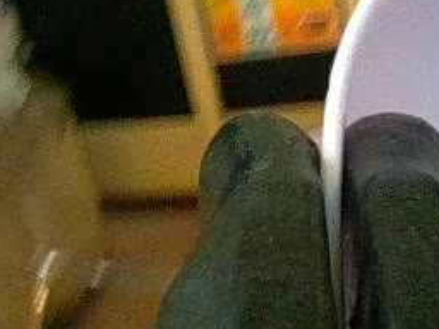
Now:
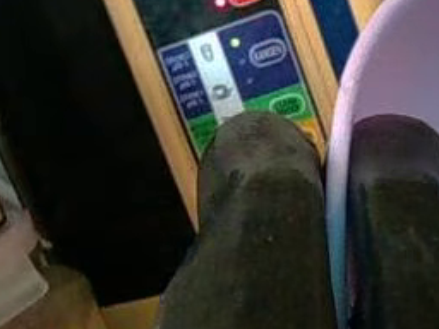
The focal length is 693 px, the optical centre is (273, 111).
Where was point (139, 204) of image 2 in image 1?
[130, 29]
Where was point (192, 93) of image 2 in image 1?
out of view
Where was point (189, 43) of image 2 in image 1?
out of view
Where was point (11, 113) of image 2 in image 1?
out of view
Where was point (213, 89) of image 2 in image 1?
out of view
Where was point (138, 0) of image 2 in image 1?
out of view
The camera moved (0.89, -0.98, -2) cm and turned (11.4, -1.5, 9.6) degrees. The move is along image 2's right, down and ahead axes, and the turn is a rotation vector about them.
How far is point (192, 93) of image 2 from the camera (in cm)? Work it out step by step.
In image 1: out of view, so can't triangulate
Estimated depth ≈ 36.4 cm
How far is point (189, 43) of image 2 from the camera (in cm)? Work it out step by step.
In image 1: out of view, so can't triangulate
Estimated depth ≈ 35.9 cm
